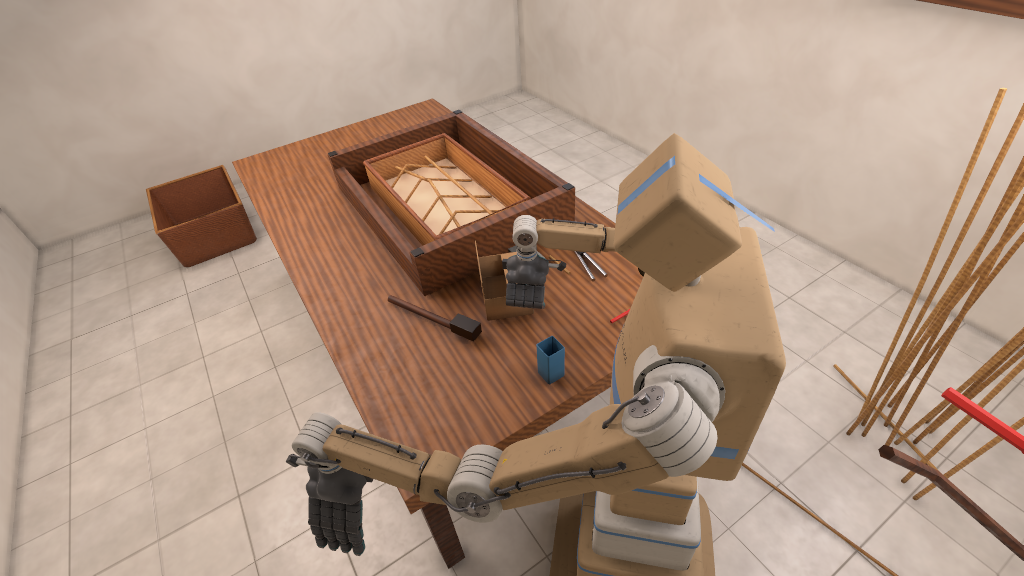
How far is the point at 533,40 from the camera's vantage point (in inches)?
174.05

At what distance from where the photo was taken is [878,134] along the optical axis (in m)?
2.434

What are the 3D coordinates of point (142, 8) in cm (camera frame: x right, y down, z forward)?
(-224.7, -170.0, 307.5)

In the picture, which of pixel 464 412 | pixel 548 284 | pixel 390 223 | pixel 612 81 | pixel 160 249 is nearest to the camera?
pixel 464 412

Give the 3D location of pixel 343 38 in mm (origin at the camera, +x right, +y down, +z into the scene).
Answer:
(-1261, -1867, 3783)

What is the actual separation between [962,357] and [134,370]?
402.1 cm

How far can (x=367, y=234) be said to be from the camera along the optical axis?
210.5cm

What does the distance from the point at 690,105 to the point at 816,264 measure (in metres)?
1.276

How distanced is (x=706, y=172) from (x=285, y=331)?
253.7 centimetres

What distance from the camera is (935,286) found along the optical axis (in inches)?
65.48

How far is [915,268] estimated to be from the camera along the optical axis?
255.0cm

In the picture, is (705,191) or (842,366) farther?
(842,366)

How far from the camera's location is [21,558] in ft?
6.372

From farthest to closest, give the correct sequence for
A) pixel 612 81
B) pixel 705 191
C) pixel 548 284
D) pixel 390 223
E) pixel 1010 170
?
pixel 612 81
pixel 1010 170
pixel 390 223
pixel 548 284
pixel 705 191

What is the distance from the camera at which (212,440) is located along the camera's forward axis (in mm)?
2267

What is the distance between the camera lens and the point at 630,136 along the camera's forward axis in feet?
12.790

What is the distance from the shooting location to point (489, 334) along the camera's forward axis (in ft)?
5.425

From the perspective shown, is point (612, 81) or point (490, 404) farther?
point (612, 81)

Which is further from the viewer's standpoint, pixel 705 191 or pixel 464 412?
pixel 464 412

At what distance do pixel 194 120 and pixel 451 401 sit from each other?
327.9 cm

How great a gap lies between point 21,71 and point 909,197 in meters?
4.859

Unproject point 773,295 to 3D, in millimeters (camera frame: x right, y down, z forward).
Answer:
(1388, 40, 2683)

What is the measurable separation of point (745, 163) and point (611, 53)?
4.312 feet
